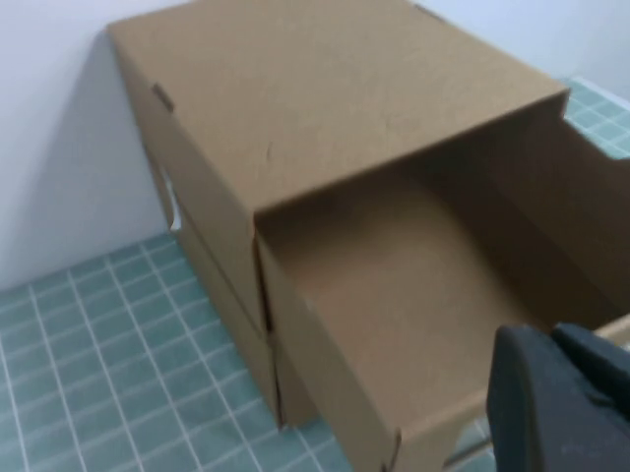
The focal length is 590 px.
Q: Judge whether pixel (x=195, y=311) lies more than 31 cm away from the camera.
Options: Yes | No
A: Yes
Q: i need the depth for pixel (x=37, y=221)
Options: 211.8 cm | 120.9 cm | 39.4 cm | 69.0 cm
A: 69.0 cm
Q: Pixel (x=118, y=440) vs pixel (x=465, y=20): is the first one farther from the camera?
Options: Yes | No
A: No
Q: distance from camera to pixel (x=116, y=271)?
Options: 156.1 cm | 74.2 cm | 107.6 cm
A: 74.2 cm
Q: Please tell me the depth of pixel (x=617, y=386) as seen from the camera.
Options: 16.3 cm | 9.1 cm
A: 9.1 cm
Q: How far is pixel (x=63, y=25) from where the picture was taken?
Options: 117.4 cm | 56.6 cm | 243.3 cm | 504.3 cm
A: 56.6 cm
